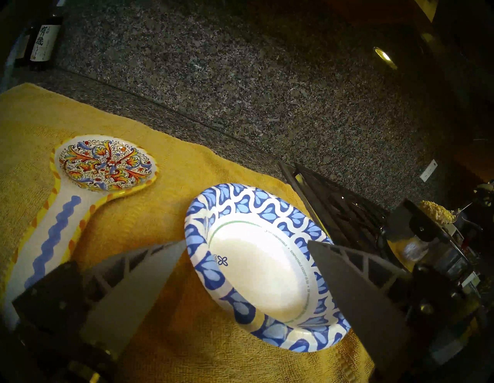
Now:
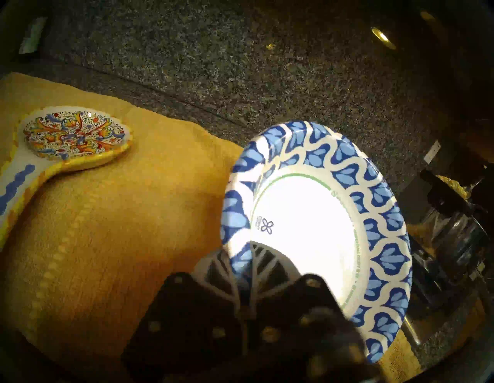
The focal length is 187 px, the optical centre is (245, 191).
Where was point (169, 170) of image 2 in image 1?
[187, 195]
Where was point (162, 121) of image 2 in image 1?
[177, 145]
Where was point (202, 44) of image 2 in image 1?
[213, 68]
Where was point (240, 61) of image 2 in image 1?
[247, 85]
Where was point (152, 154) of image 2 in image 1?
[172, 181]
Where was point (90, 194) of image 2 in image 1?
[127, 219]
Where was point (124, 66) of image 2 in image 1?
[138, 84]
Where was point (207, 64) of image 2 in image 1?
[217, 87]
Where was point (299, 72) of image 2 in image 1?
[301, 96]
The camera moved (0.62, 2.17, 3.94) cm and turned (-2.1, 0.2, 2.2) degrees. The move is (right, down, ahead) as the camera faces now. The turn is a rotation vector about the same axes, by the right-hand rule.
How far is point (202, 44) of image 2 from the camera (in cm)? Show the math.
Same point in image 1: (213, 68)
Lens distortion: too large to triangulate
Depth by eye ≈ 40.7 cm
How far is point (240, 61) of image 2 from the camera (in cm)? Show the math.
Same point in image 1: (247, 85)
Lens distortion: too large to triangulate
Depth by eye ≈ 44.4 cm
